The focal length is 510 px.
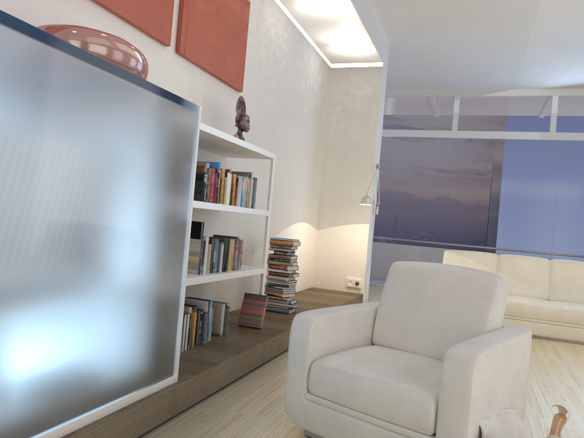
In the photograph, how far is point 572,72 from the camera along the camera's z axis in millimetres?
7444

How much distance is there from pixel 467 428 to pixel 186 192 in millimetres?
1610

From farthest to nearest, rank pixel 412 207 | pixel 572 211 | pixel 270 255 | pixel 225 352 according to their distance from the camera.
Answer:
1. pixel 412 207
2. pixel 572 211
3. pixel 270 255
4. pixel 225 352

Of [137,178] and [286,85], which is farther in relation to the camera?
[286,85]

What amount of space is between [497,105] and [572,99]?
4.10 ft

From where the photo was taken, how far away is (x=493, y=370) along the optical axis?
208cm

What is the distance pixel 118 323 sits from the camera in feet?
6.86

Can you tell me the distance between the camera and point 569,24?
585cm

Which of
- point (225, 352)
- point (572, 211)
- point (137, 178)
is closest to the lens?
point (137, 178)

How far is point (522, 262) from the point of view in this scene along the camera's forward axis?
240 inches

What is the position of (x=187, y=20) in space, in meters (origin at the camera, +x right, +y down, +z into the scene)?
(-0.73, -1.38, 3.53)

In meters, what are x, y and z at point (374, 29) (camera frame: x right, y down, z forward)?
(0.99, -2.26, 6.05)

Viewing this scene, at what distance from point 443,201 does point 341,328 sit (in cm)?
1279

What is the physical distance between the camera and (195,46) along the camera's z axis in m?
3.65

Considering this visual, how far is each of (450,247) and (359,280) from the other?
8937mm

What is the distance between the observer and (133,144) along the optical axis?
2.09m

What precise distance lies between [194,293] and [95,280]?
2.06 metres

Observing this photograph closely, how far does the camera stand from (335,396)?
2288mm

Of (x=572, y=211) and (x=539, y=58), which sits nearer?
(x=539, y=58)

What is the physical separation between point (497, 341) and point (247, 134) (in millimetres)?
3064

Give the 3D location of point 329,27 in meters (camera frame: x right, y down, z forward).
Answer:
(0.43, -2.15, 5.68)

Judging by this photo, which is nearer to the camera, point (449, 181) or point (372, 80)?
point (372, 80)

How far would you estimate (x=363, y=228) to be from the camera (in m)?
6.70
